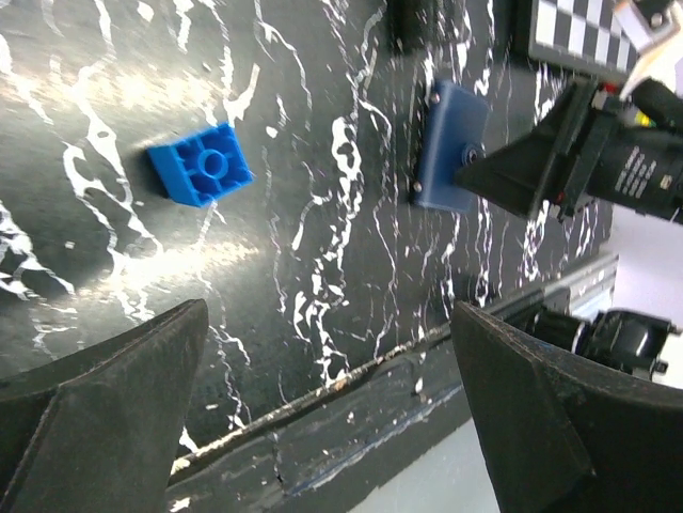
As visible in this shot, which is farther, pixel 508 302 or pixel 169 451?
pixel 508 302

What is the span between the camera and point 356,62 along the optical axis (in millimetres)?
297

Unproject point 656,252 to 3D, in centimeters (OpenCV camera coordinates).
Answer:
(52.2, -1.2, 66.7)

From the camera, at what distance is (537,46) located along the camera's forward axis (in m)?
0.406

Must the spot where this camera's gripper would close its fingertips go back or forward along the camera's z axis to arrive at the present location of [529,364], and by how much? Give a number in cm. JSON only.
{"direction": "back", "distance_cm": 5.9}

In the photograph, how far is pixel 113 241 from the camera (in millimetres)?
218

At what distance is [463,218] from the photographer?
41.5 centimetres

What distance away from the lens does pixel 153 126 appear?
0.220 meters

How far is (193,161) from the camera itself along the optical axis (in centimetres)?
20.0

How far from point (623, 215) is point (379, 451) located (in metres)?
0.577

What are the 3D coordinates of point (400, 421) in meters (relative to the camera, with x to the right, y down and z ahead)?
(0.066, 0.159, 0.411)

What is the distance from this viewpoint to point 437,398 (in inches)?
17.52

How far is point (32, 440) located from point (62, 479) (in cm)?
1.3

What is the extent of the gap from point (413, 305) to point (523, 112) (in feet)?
0.815

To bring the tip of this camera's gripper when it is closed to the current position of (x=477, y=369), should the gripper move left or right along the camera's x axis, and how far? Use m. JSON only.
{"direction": "right", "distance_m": 0.044}

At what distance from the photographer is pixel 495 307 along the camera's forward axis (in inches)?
19.15

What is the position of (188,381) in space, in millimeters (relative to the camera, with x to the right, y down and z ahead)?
(-46, 38, 131)

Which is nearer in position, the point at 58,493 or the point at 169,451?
the point at 58,493

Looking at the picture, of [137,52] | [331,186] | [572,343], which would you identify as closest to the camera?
[137,52]

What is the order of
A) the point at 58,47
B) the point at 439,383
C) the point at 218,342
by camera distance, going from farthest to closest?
the point at 439,383, the point at 218,342, the point at 58,47

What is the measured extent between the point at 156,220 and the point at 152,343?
143mm

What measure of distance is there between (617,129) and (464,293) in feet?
0.686

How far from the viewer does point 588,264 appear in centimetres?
65.5

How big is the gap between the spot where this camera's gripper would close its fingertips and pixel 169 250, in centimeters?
12.9

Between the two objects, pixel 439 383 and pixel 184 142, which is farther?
pixel 439 383

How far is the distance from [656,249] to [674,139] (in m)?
0.504

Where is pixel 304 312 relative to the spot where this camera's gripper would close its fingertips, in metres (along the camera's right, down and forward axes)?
(-0.019, 0.020, 0.159)
